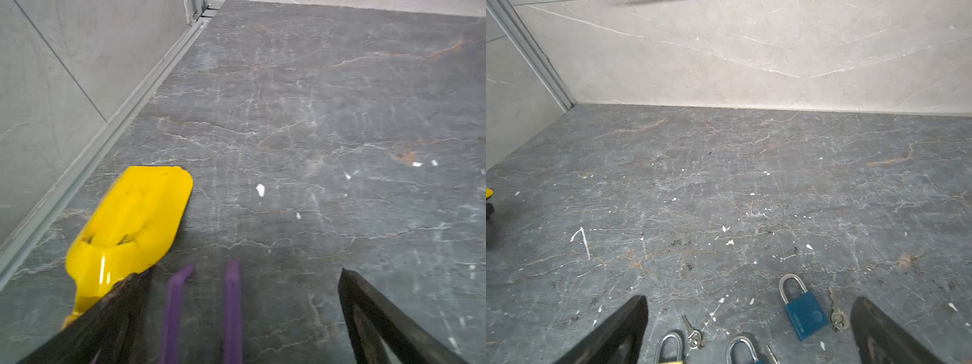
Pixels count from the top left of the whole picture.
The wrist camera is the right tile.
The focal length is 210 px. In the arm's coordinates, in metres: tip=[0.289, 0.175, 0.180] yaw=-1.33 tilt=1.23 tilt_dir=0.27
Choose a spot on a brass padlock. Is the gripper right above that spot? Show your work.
Brass padlock: at (667, 358)
Spot straight below the gripper: (762, 357)
Error right in the image ≈ -0.102 m
Error up in the image ≈ 0.001 m
Image right, in the arm's axes = (cos(yaw), sin(yaw)) = (cos(-1.33), sin(-1.33)) = (0.238, -0.971)
Image up, in the arm's axes = (-sin(yaw), cos(yaw)) = (0.971, 0.238)
Move = error right × image right + error up × image up = -0.102 × (0.238, -0.971) + 0.001 × (0.971, 0.238) = (-0.023, 0.099) m
New position = tip + move = (0.289, 0.175) + (-0.023, 0.099) = (0.266, 0.274) m
Distance to move = √((-0.023)² + 0.099²) = 0.102 m
Lined up (within 0.02 m)? 0.102 ≥ 0.02, so no
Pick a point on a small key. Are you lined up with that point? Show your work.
Small key: at (838, 315)
Spot straight below the gripper: (762, 357)
Error right in the image ≈ 0.087 m
Error up in the image ≈ 0.034 m
Image right, in the arm's axes = (cos(yaw), sin(yaw)) = (cos(-1.33), sin(-1.33)) = (0.238, -0.971)
Image up, in the arm's axes = (-sin(yaw), cos(yaw)) = (0.971, 0.238)
Move = error right × image right + error up × image up = 0.087 × (0.238, -0.971) + 0.034 × (0.971, 0.238) = (0.054, -0.076) m
New position = tip + move = (0.289, 0.175) + (0.054, -0.076) = (0.343, 0.099) m
Distance to move = √(0.054² + (-0.076)²) = 0.093 m
Lined up (within 0.02 m)? 0.093 ≥ 0.02, so no
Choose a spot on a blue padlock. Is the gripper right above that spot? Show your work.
Blue padlock: at (802, 315)
Spot straight below the gripper: (762, 357)
Error right in the image ≈ 0.045 m
Error up in the image ≈ 0.032 m
Image right, in the arm's axes = (cos(yaw), sin(yaw)) = (cos(-1.33), sin(-1.33)) = (0.238, -0.971)
Image up, in the arm's axes = (-sin(yaw), cos(yaw)) = (0.971, 0.238)
Move = error right × image right + error up × image up = 0.045 × (0.238, -0.971) + 0.032 × (0.971, 0.238) = (0.042, -0.036) m
New position = tip + move = (0.289, 0.175) + (0.042, -0.036) = (0.331, 0.139) m
Distance to move = √(0.042² + (-0.036)²) = 0.055 m
Lined up (within 0.02 m)? 0.055 ≥ 0.02, so no
